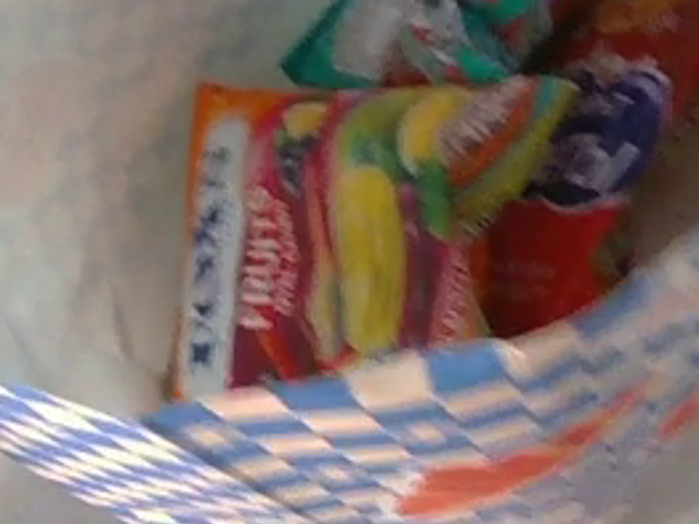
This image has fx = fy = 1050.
What is the distance between the red-orange packet at x=333, y=254 and the paper bag at x=54, y=46, measured point to point (m)? -> 0.110
The point at x=120, y=22 — depth (m)? -> 0.344
Tell me if the paper bag at x=54, y=46 is beyond 0.1 m from the camera. Answer yes or no. -> yes
I need to know which is nearer the camera, the point at x=147, y=307 or the red-orange packet at x=333, y=254. -> red-orange packet at x=333, y=254
How far is the point at x=580, y=198 from the point at x=211, y=389 (m)? -> 0.128
How far off is the point at x=33, y=163 from the point at x=120, y=22 (m)? -> 0.054
What distance is there between the point at x=147, y=307 and the point at x=328, y=293 (m)? -> 0.107
